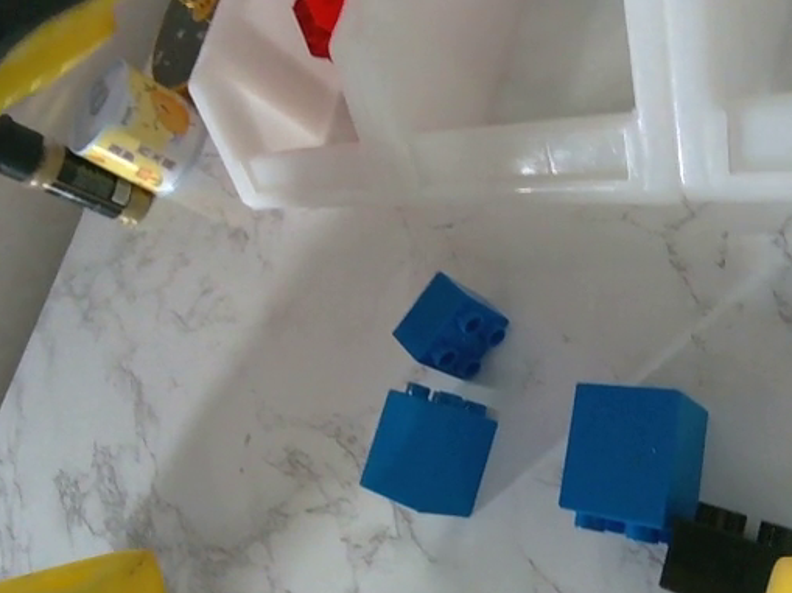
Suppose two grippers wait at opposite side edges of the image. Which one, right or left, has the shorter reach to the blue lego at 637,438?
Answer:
Right.
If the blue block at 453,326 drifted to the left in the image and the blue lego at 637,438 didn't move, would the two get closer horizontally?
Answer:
No.
